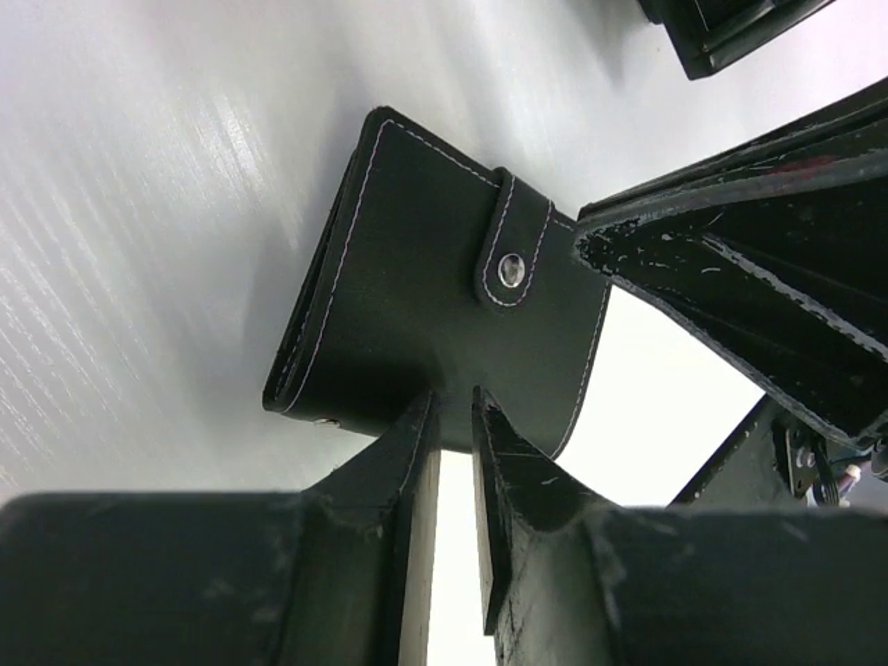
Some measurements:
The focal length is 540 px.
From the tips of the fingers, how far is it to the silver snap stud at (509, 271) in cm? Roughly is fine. 4 cm
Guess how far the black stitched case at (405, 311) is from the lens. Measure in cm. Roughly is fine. 14 cm
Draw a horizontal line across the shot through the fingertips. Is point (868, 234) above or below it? Above
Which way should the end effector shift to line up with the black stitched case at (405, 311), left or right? Left
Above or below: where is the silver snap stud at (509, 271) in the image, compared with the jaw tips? Above
